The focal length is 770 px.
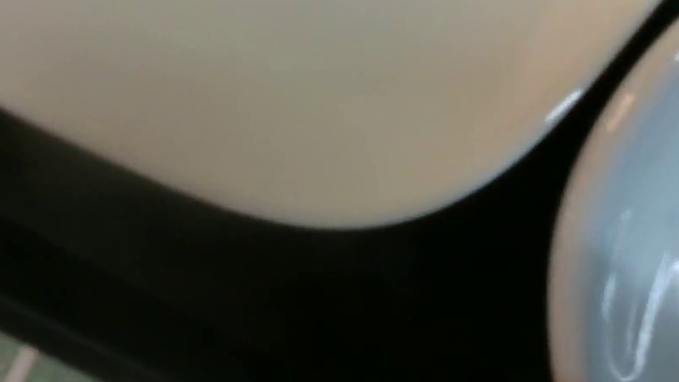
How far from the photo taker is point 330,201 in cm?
9.4

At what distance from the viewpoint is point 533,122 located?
0.305 feet

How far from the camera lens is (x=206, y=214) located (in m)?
0.121

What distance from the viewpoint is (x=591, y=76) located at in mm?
92

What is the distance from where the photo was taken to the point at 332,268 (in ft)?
0.407

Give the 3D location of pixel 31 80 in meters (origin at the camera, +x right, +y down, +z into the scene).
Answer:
(-0.037, -0.013, 0.096)

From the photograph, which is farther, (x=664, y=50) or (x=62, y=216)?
(x=62, y=216)

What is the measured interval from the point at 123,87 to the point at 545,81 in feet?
0.170

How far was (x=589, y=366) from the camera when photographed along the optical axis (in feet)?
0.323

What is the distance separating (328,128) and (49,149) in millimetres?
46

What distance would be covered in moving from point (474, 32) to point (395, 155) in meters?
0.019

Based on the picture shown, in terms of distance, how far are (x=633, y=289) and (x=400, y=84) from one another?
47 millimetres

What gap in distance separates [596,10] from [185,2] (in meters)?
0.051

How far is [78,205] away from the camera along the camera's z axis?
0.393 feet

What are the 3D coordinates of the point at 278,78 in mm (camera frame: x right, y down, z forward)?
(-8, -14, 99)

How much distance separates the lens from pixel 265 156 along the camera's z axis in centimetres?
9.7

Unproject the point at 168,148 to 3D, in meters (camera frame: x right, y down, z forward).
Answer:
(-0.021, -0.005, 0.097)

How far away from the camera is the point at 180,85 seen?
0.098 meters

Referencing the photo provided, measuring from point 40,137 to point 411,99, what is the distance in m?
0.056
